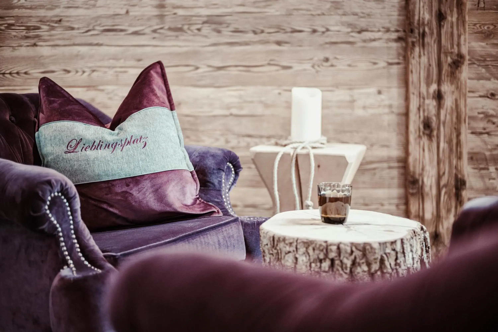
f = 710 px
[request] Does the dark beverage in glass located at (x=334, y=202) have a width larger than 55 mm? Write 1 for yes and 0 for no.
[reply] 1
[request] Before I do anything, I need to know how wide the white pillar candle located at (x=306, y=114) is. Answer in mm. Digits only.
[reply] 108
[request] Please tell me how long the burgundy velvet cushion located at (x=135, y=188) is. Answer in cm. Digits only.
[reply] 52.7
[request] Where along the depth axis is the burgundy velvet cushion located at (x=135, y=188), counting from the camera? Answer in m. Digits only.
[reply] 1.971
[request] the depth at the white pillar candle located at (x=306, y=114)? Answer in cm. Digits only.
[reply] 250.8
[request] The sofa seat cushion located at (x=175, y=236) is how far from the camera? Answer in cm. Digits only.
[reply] 186.1
